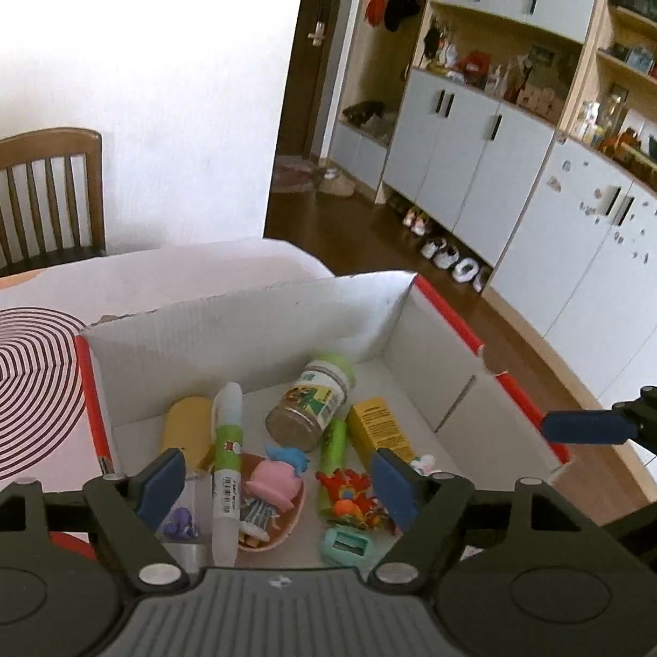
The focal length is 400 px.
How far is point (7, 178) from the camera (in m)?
0.803
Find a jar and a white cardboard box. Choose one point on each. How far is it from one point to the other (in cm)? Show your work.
Jar: at (299, 419), depth ~ 30.0 cm
White cardboard box: at (141, 363), depth ~ 27.8 cm
Offset in the image plane ~ 12.2 cm
Depth offset = 30.0 - 27.8 = 2.2 cm
Distance = sqrt(offset in the image plane**2 + depth offset**2) = sqrt(12.2**2 + 2.2**2) = 12.4 cm
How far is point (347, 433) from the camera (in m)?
0.341
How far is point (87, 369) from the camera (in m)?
0.223
